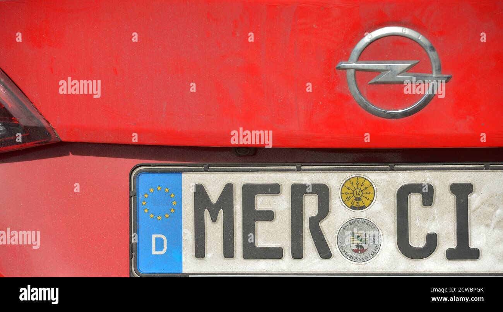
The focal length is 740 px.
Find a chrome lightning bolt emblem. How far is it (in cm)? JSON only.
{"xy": [392, 72], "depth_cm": 73.2}
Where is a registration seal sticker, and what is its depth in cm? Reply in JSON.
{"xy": [359, 240], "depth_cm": 77.1}
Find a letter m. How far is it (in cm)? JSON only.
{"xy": [214, 215], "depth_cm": 77.1}
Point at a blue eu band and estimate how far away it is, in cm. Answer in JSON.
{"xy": [159, 222], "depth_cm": 77.7}
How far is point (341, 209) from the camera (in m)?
0.766
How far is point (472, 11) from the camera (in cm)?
73.4
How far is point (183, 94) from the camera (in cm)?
74.8
